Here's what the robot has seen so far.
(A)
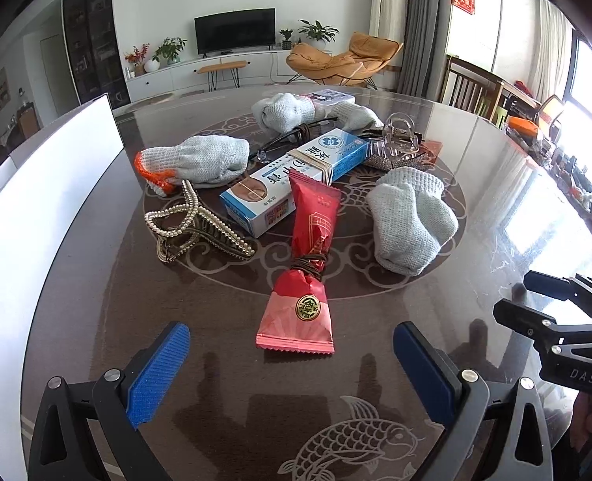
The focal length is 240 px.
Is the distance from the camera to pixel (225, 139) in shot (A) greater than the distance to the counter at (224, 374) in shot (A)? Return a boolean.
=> True
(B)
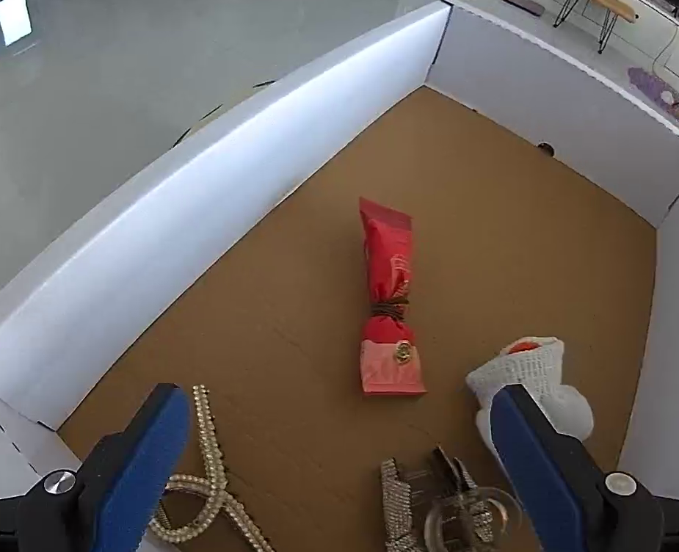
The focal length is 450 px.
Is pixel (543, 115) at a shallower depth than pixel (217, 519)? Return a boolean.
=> False
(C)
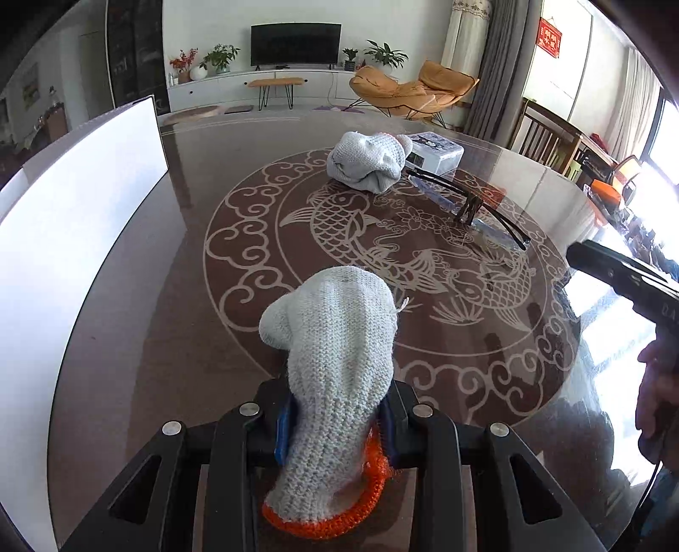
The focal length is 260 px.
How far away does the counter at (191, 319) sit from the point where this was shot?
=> 0.136m
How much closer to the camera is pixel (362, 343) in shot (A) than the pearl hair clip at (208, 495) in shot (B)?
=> 0.063m
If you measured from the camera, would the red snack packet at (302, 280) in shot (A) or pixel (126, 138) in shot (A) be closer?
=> The red snack packet at (302, 280) in shot (A)
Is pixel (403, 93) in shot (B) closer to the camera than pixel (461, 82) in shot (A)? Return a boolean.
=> True
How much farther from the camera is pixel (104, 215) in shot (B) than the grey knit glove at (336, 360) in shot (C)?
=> 0.109m
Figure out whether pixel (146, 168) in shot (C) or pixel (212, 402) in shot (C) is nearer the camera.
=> Pixel (212, 402) in shot (C)
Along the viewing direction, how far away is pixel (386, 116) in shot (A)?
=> 0.374m
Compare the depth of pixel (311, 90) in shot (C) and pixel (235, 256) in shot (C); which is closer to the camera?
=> Pixel (235, 256) in shot (C)
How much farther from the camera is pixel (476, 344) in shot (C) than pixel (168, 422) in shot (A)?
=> 0.047m
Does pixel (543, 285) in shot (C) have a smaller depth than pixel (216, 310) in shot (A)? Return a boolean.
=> False
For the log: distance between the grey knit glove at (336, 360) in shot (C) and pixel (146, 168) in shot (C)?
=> 0.268m
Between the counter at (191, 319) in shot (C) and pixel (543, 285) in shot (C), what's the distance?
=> 0.277m
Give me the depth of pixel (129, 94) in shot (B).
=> 1.244m
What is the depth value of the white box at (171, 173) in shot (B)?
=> 0.212m
